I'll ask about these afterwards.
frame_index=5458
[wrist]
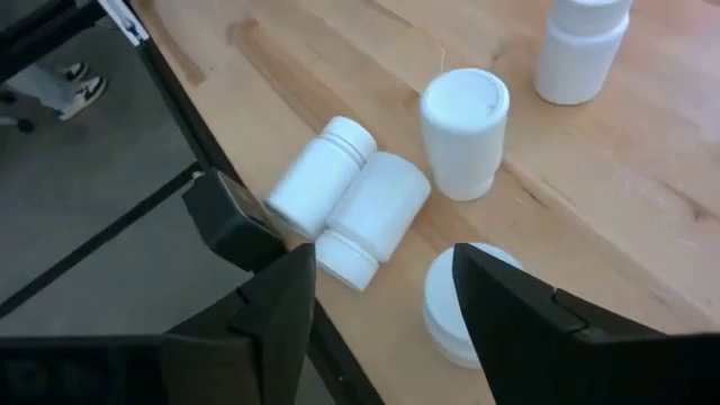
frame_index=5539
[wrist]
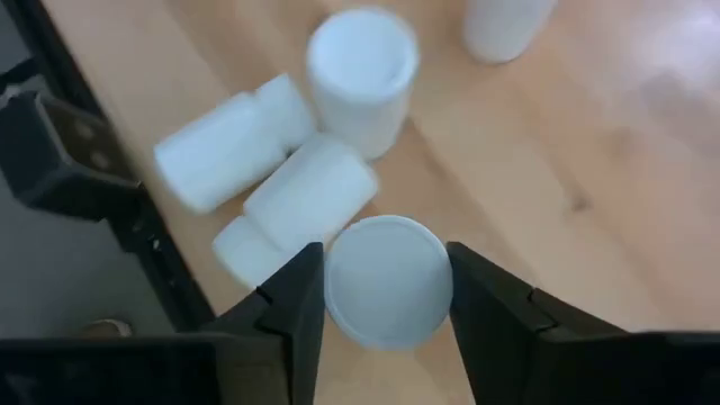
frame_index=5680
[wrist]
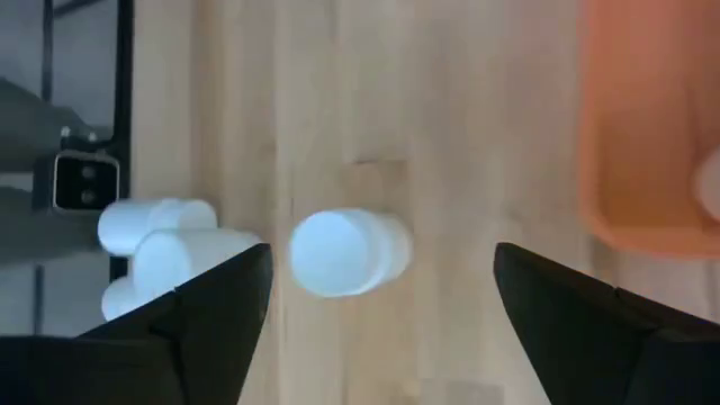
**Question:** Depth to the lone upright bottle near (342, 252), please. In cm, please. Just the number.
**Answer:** 14.7

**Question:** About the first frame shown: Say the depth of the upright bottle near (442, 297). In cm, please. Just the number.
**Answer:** 15.8

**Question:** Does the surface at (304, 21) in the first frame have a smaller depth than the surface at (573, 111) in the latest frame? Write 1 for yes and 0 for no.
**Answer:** 0

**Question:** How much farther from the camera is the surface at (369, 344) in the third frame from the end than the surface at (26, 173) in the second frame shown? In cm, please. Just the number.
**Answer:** 5.5

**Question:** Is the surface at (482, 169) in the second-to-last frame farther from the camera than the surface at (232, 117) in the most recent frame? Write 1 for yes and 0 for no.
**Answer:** 0

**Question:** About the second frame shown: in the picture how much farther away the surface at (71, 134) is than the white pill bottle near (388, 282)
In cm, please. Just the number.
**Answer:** 6.0

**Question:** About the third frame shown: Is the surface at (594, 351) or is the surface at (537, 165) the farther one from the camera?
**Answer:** surface at (537, 165)

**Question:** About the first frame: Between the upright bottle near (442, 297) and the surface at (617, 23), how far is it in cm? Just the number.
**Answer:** 16.7

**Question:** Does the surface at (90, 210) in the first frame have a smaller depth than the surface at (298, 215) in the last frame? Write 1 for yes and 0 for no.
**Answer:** 0

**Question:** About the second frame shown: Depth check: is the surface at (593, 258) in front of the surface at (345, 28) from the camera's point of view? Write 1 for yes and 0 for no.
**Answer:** 0

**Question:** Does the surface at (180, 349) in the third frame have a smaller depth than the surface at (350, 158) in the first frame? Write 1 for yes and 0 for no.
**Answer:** 1

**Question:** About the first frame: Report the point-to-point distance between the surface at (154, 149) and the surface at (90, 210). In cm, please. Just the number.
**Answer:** 37.1

